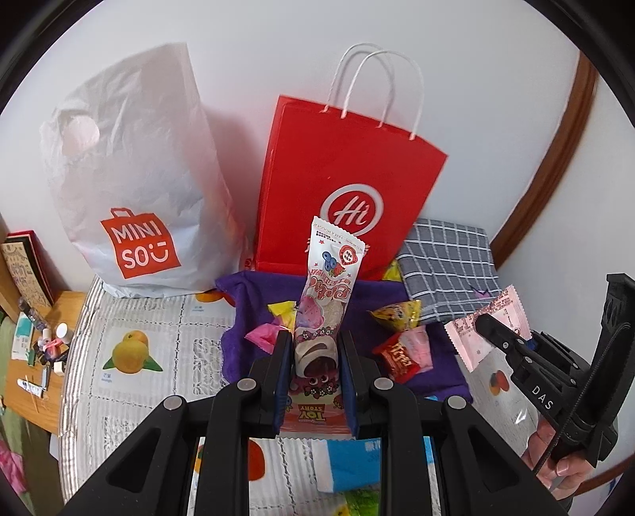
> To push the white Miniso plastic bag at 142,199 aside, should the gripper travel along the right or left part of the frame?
Left.
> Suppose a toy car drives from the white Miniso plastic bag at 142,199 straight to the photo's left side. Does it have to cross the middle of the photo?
No.
